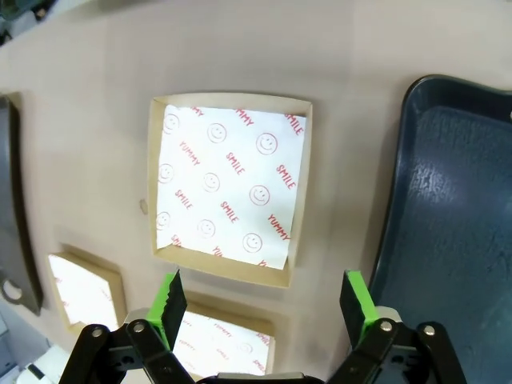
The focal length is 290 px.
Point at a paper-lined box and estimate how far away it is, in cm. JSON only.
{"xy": [292, 110], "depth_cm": 22.2}
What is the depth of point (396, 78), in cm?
19.4
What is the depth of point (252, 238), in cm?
25.8
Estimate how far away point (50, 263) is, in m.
0.330
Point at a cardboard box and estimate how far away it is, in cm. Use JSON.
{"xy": [206, 263], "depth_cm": 25.5}
